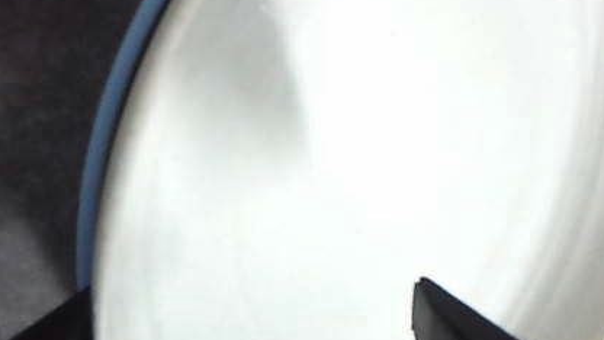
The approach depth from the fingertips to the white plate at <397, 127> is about 53 mm.
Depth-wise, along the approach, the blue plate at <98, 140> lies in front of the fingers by 27 mm.
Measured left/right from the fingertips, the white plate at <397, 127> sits 33 mm to the right.
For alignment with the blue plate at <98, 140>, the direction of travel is left.
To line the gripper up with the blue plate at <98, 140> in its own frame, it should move 36 mm to the left and 22 mm up.
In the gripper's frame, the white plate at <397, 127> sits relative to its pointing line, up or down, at 16 mm up.
